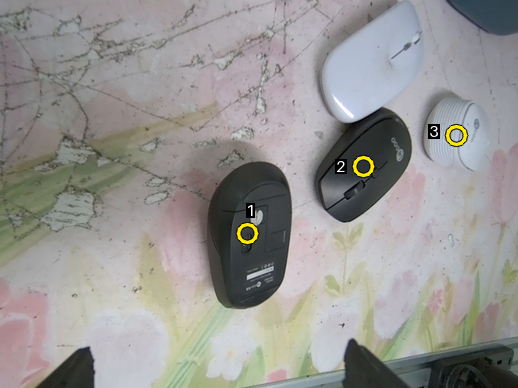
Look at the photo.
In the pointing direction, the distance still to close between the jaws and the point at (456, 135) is 19 centimetres.
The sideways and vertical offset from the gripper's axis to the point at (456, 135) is 22 centimetres to the right and 3 centimetres up.
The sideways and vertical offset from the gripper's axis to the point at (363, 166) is 11 centimetres to the right and 2 centimetres up.
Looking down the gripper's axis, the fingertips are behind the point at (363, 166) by 14 centimetres.
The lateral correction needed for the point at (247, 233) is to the right.
